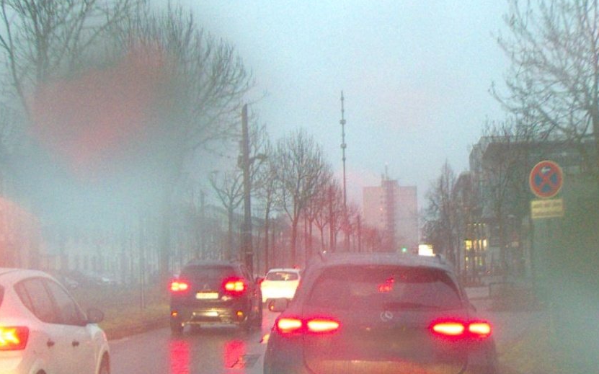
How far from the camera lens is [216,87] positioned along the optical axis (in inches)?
1415

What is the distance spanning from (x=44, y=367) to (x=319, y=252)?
251 centimetres

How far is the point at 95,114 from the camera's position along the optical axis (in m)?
26.8

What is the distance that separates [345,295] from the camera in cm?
836

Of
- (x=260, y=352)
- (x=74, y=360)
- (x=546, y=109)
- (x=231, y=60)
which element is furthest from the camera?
(x=231, y=60)

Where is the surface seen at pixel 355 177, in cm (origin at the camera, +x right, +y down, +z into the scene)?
(40, -6, 831)

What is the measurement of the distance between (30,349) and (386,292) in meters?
2.80

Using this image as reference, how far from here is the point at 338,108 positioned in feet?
27.1

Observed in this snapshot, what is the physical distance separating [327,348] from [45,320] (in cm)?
218

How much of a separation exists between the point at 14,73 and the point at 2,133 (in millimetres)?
27978

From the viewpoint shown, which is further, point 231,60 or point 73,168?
point 73,168

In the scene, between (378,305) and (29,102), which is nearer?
(378,305)

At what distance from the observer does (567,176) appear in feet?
62.9

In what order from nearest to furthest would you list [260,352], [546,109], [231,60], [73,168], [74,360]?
[260,352] → [74,360] → [546,109] → [231,60] → [73,168]

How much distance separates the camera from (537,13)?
19.2m

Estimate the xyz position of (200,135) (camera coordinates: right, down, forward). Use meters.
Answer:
(-3.19, -1.55, 37.94)

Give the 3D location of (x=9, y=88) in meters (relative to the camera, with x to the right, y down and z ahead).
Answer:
(-5.67, -1.83, 23.43)

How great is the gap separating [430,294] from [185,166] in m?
29.7

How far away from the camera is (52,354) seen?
9.83m

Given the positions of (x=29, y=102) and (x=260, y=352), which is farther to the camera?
(x=29, y=102)

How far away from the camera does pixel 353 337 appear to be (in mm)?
8337

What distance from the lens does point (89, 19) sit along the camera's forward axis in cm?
2484

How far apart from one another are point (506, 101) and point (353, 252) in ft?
38.2
